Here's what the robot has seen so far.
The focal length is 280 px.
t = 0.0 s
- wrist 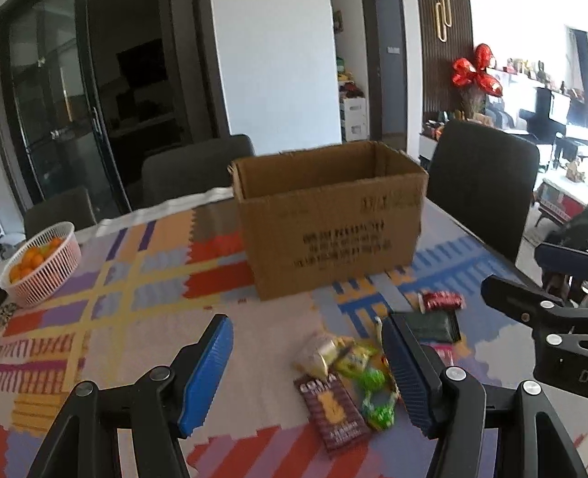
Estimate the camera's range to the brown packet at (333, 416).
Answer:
I'd estimate 22.1 cm.
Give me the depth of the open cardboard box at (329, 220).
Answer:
31.7 cm or so.
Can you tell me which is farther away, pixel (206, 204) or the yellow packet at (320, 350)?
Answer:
That's pixel (206, 204).
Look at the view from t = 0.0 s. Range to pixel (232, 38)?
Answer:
109.2 cm.
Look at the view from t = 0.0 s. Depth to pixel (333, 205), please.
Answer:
Maybe 30.6 cm.
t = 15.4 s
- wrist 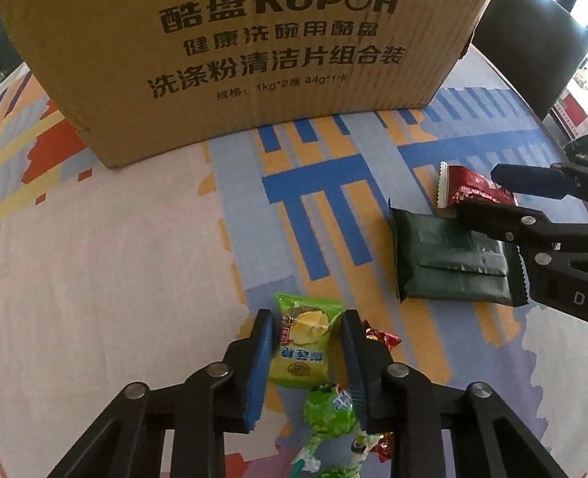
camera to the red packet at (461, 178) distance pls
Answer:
About 14.0 cm from the camera.
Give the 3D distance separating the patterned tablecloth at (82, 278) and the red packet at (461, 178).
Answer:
Straight line: 23.1 cm.
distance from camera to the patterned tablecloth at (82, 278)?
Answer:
13.1 cm.
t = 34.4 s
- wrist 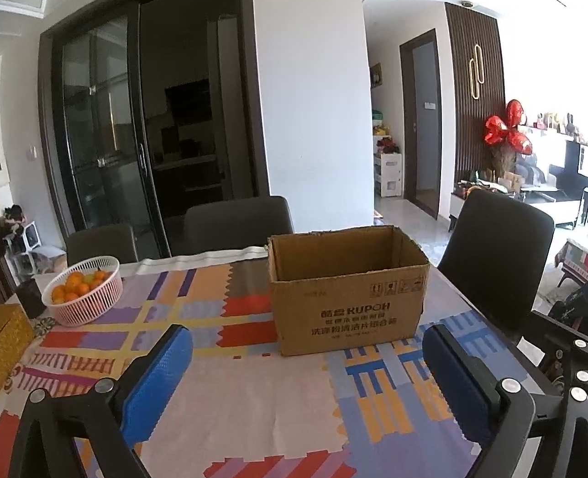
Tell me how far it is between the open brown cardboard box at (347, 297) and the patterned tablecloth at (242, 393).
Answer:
Straight line: 21.1 cm.
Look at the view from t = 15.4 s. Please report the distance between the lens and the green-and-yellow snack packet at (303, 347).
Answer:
Around 10.9 cm.
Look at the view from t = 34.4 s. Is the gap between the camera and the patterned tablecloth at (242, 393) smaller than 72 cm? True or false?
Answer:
True.
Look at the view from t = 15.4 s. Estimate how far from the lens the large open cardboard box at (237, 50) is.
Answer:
Looks like 10.5 cm.
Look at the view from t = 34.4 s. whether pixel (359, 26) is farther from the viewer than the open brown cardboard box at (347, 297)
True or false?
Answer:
True.
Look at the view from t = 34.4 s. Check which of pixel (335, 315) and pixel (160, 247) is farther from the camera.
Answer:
Pixel (160, 247), I'd say.
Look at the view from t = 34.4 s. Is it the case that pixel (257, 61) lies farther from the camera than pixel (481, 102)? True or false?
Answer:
False.
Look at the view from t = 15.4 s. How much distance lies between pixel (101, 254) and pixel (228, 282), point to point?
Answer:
Roughly 8.2 cm.
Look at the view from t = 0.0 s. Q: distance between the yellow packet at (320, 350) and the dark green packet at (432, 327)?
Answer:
My estimate is 13.6 cm.
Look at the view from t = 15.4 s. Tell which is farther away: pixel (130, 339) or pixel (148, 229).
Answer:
Pixel (148, 229) is further away.
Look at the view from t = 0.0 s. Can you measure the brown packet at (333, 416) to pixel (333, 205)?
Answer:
About 21.9 cm.
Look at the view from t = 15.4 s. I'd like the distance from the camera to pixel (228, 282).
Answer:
13.3 cm, roughly.
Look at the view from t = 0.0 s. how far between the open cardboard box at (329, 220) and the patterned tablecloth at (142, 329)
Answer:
About 30.1 cm.
